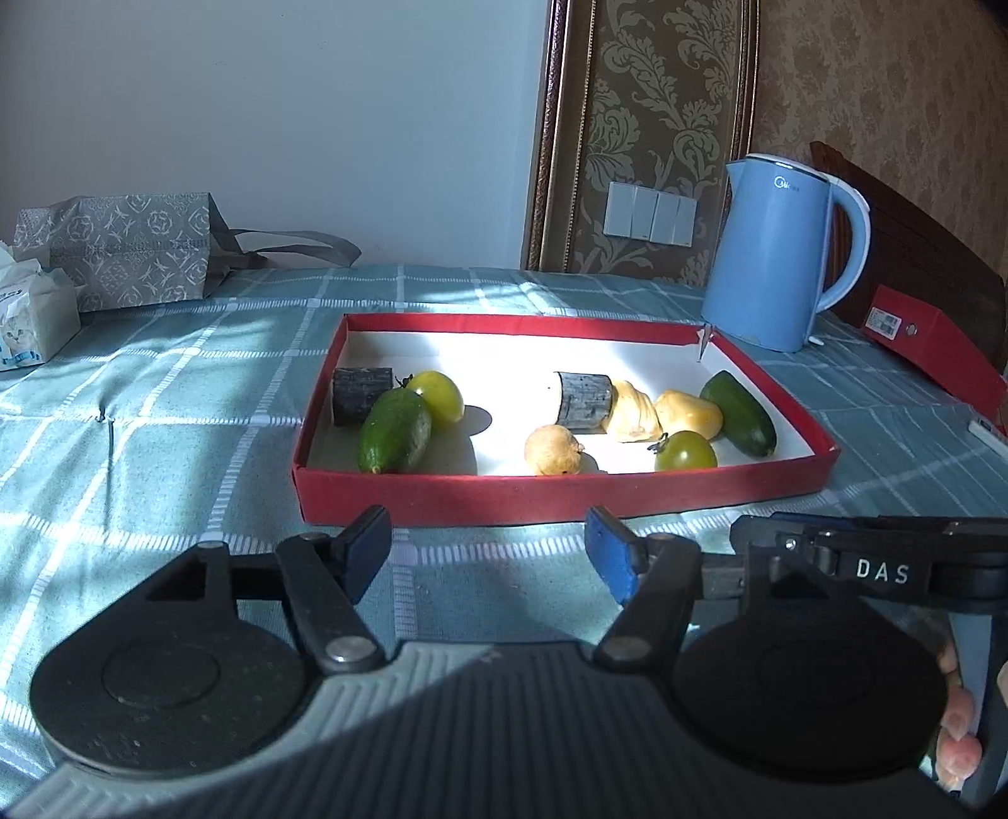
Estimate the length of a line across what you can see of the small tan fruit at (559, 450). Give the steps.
Physical size ≈ 3.0 cm
Endpoints: (524, 450), (583, 450)
Apparent size = 583 - 524 = 59 px
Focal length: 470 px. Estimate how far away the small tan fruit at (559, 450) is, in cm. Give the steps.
Distance from the camera = focal length · physical size / apparent size = 470 · 3.0 / 59 = 23.9 cm
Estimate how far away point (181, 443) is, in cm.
23.0
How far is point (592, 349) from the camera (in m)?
0.373
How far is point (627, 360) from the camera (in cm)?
37.6
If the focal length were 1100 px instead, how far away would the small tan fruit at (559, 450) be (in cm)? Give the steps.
Distance from the camera = focal length · physical size / apparent size = 1100 · 3.0 / 59 = 55.9 cm
